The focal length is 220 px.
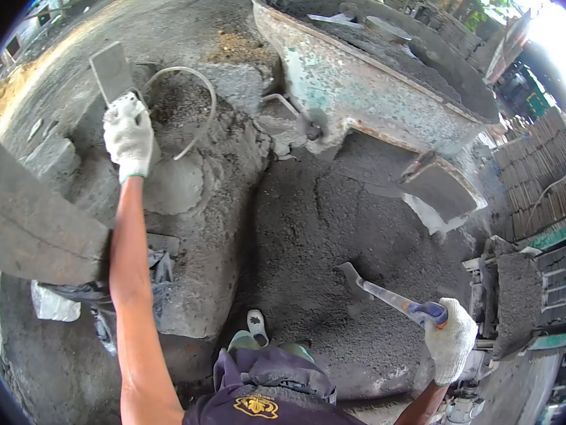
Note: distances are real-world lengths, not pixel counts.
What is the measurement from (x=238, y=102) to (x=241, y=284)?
0.920 metres

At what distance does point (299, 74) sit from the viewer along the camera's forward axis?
2.254 feet

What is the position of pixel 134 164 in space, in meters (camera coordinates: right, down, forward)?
(-0.264, -0.085, 0.314)

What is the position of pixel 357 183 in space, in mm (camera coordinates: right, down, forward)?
(378, -149, 1058)

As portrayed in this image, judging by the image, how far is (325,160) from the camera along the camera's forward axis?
99.1 cm

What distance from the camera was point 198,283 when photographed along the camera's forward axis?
2.350ft

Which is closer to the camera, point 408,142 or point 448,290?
point 408,142

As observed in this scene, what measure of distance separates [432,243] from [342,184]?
87.0 cm

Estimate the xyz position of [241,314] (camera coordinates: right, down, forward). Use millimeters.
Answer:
(-247, 602, 1170)

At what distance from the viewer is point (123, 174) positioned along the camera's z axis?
1.038 feet

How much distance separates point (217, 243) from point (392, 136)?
788 mm

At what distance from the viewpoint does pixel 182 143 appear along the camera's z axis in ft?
2.073

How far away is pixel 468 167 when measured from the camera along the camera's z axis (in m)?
1.766

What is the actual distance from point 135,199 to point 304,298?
102.8cm

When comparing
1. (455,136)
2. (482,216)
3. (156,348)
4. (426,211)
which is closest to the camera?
(156,348)

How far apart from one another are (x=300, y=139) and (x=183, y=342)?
1186 mm

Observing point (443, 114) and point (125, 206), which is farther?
point (443, 114)

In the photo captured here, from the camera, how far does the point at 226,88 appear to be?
70.0 cm

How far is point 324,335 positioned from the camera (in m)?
1.155

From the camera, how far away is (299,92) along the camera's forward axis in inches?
29.99

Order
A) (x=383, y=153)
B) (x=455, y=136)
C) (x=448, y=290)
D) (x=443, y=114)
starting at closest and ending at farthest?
1. (x=443, y=114)
2. (x=455, y=136)
3. (x=383, y=153)
4. (x=448, y=290)

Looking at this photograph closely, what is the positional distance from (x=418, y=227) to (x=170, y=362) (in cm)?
160.9

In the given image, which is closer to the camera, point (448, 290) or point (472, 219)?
point (448, 290)
